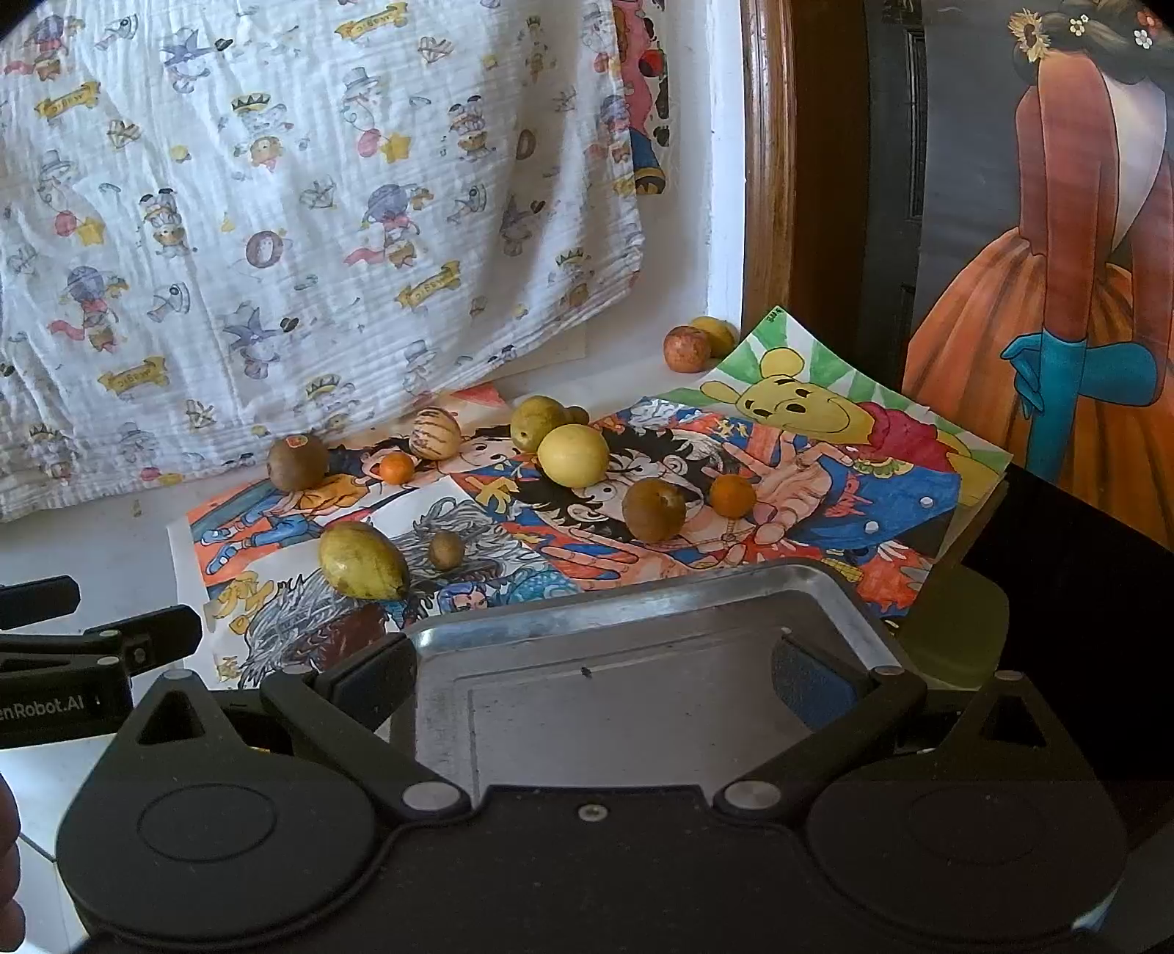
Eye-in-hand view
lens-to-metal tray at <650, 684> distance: 31 cm
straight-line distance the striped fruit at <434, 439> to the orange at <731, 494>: 28 cm
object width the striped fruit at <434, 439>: 5 cm
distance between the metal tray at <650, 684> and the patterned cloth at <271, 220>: 48 cm
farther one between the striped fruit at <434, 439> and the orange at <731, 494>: the striped fruit
